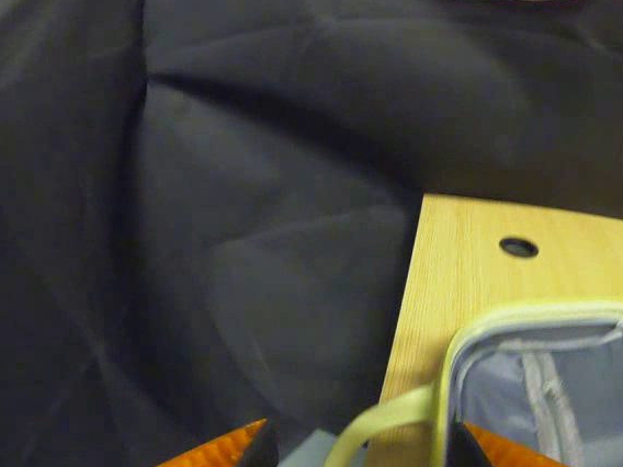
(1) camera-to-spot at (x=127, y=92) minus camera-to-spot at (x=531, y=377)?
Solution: 208 millimetres.
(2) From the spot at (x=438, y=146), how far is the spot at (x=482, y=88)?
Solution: 111 millimetres.
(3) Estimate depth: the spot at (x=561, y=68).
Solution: 299 millimetres.
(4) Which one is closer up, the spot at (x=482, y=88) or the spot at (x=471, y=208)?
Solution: The spot at (x=482, y=88).
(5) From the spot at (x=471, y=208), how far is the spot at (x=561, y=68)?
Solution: 264 millimetres.
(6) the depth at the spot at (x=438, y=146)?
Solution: 437 millimetres.
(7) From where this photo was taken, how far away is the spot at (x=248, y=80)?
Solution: 415 millimetres.
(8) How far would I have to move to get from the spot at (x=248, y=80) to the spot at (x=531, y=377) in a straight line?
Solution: 472 millimetres.
